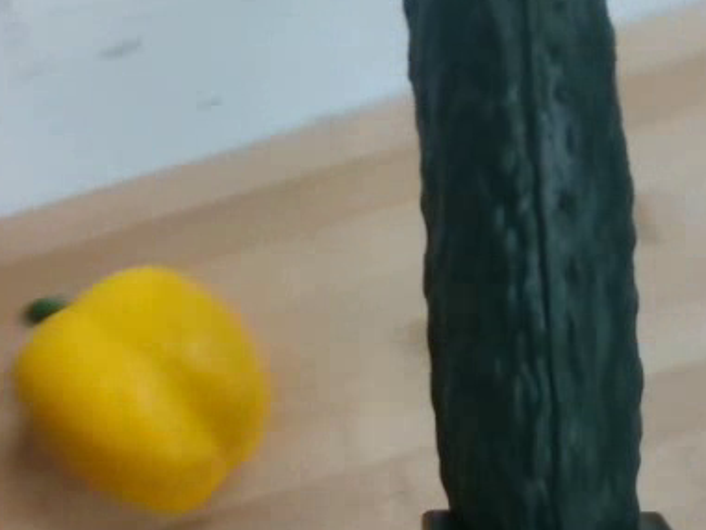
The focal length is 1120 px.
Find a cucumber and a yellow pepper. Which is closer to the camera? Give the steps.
Cucumber: pixel (532, 299), depth: about 15.4 cm
Yellow pepper: pixel (143, 410), depth: about 35.3 cm
Comparison: 15.4 < 35.3
Closer to the camera: cucumber
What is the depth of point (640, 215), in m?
0.427
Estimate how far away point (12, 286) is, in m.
0.427
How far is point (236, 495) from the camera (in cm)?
40.5
